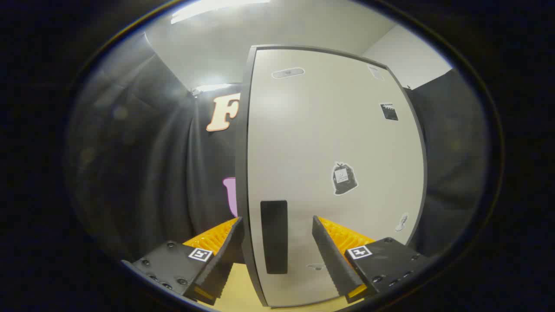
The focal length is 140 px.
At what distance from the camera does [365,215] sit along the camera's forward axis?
0.17 metres

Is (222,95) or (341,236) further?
(222,95)

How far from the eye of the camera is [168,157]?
1.916ft

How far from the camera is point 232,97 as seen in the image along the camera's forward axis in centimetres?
84.2

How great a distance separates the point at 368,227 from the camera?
0.550 ft

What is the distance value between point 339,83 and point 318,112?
0.08 metres

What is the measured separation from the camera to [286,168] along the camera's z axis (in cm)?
17.2

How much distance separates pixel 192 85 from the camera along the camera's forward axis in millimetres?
829

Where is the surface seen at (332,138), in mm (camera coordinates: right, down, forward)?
(68, -35, 176)

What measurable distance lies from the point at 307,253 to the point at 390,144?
0.24 m

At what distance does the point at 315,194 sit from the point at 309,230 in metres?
0.06

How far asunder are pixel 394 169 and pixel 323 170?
13.3 cm

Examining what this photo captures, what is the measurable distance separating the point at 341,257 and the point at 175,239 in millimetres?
832

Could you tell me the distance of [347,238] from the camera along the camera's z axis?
0.295ft

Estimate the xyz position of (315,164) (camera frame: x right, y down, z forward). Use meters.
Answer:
(0.042, 0.003, 0.173)

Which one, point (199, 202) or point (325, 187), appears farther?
point (199, 202)

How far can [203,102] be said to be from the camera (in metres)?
0.86

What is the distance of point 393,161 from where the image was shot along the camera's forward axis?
18.1 cm

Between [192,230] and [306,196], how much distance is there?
83.9cm

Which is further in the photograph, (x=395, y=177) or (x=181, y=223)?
(x=181, y=223)

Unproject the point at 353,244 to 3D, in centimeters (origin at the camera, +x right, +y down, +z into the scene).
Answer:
(5.5, 7.2, 7.9)

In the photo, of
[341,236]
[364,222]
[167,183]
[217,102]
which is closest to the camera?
[341,236]

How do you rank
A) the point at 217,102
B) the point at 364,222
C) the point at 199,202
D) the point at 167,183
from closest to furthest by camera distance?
the point at 364,222 → the point at 167,183 → the point at 199,202 → the point at 217,102
